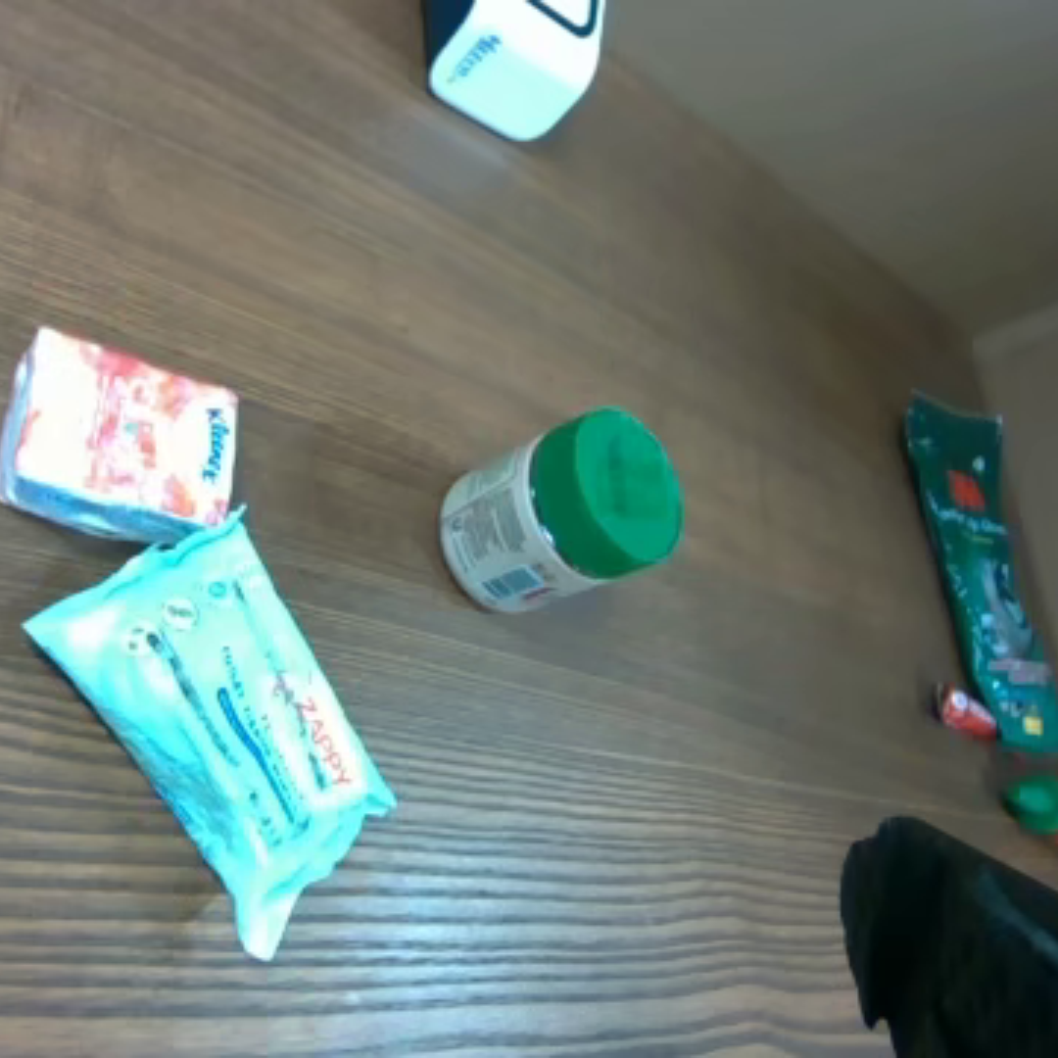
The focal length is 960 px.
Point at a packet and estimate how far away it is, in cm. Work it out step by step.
Pixel: (119, 445)
Opposite edges: (10, 411), (230, 484)
Size in the image = √((230 - 10)² + (484 - 411)²) = 232 px
True size ≈ 7.2 cm
Depth = focal length · true size / size in the image = 960 · 7.2 / 232 = 29.8 cm
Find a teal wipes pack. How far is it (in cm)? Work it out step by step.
Pixel: (177, 645)
Opposite edges: (127, 563), (334, 863)
Size in the image = √((334 - 127)² + (863 - 563)²) = 364 px
True size ≈ 11.7 cm
Depth = focal length · true size / size in the image = 960 · 11.7 / 364 = 30.9 cm
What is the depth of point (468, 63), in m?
0.505
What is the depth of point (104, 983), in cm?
27.7
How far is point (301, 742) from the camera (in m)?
0.311
